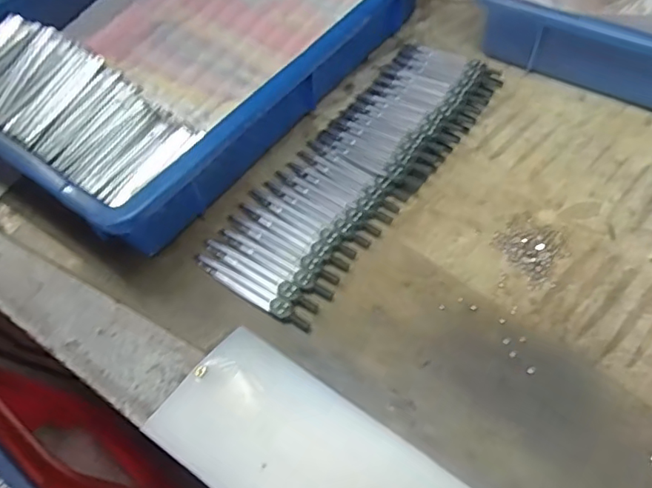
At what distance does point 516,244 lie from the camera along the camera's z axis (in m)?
0.426

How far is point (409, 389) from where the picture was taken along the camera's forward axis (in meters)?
0.372

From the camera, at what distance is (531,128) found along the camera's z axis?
1.626ft

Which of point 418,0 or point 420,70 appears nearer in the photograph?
point 420,70

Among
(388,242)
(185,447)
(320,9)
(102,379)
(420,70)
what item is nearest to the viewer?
(185,447)

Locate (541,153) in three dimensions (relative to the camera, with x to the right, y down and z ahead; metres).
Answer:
(0.201, -0.083, 0.479)

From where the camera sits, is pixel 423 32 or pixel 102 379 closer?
pixel 102 379

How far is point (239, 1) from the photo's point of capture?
1.930ft

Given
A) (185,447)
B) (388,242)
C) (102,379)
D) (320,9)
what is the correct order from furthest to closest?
(320,9), (388,242), (102,379), (185,447)

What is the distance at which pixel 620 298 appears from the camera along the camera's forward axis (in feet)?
1.311

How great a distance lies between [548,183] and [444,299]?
15.4 cm

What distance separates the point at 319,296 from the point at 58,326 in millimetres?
191

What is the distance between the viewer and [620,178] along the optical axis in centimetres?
46.0

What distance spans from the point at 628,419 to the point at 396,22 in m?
0.424

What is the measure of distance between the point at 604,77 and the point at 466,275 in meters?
0.249

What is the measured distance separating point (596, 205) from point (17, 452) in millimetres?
563

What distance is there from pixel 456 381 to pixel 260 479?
0.145 metres

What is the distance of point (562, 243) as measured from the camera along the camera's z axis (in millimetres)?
426

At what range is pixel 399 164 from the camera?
0.458 metres

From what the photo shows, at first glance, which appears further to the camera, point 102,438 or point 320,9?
point 102,438

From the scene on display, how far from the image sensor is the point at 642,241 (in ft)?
1.396

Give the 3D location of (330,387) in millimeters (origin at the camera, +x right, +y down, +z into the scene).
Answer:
(4, 100, 374)

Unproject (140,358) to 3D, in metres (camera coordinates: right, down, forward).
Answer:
(-0.130, 0.082, 0.397)
